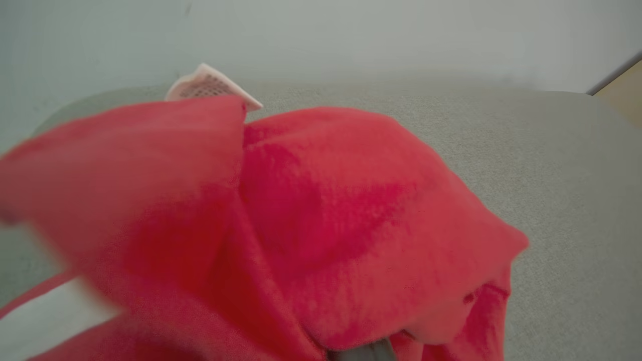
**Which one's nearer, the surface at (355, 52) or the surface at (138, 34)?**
The surface at (138, 34)

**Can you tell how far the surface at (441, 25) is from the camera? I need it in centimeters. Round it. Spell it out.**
Thirty-six centimetres

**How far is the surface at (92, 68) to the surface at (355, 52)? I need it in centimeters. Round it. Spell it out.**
Thirty-six centimetres

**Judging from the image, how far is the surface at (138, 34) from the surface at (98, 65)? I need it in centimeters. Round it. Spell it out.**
Seven centimetres

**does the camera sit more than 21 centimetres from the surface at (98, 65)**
Yes

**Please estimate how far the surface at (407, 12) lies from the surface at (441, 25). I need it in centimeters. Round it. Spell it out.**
Seven centimetres

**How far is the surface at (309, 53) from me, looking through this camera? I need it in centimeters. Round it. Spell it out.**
Thirty-six centimetres

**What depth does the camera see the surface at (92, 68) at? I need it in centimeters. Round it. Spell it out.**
Thirty centimetres

